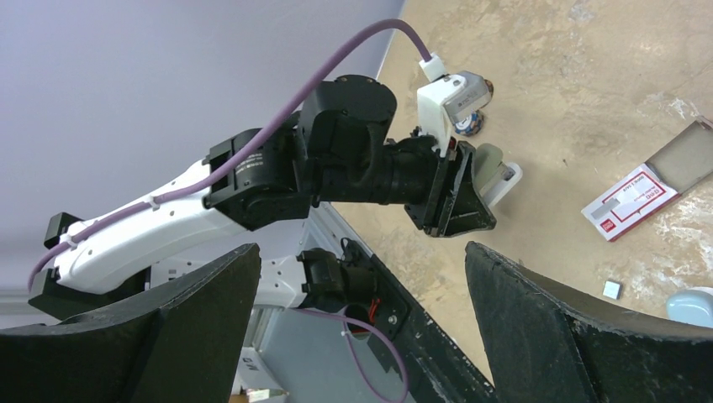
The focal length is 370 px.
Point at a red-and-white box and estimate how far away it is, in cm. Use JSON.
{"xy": [640, 195], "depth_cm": 32.4}
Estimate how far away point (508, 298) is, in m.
0.105
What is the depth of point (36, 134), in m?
0.556
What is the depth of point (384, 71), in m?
0.692
